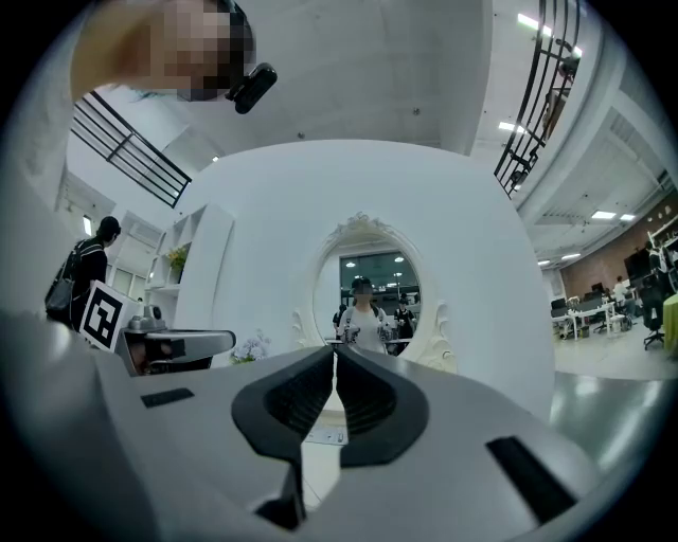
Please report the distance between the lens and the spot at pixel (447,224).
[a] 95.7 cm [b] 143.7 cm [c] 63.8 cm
[c] 63.8 cm
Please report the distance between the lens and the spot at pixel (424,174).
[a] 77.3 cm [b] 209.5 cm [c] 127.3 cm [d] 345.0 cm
[a] 77.3 cm
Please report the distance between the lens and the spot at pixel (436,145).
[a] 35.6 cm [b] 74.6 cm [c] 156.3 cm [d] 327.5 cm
[d] 327.5 cm
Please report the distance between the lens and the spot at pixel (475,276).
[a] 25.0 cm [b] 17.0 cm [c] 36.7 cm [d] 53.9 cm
[d] 53.9 cm
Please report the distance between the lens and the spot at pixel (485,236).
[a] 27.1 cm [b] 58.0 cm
[b] 58.0 cm
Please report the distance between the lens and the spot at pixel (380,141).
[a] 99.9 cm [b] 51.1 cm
[a] 99.9 cm
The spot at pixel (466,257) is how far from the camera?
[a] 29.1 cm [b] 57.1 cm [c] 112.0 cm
[b] 57.1 cm
